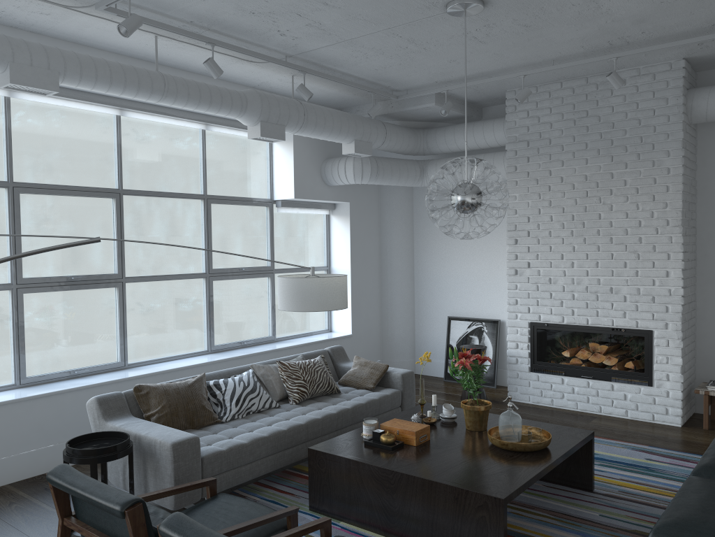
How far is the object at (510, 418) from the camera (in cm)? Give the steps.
Edges: (509, 395), (509, 441)
Real span ≈ 29.1 cm
Apparent span = 441 − 395 = 46 px
Focal length ≈ 620 px
Distance from the camera = focal length × real span ÷ apparent span = 620 × 29.1 ÷ 46 = 392.2 cm
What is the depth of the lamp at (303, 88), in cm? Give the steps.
Edges: (305, 73), (305, 101)
Real span ≈ 23.8 cm
Apparent span = 101 − 73 = 28 px
Distance from the camera = focal length × real span ÷ apparent span = 620 × 23.8 ÷ 28 = 527.0 cm
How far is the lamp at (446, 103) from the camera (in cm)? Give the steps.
Edges: (446, 92), (441, 115)
Real span ≈ 23.1 cm
Apparent span = √((446 − 441)² + (115 − 92)²) = 24 px
Distance from the camera = focal length × real span ÷ apparent span = 620 × 23.1 ÷ 24 = 596.8 cm
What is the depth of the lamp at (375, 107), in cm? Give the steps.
Edges: (373, 93), (367, 115)
Real span ≈ 21.5 cm
Apparent span = √((373 − 367)² + (115 − 93)²) = 23 px
Distance from the camera = focal length × real span ÷ apparent span = 620 × 21.5 ÷ 23 = 579.6 cm
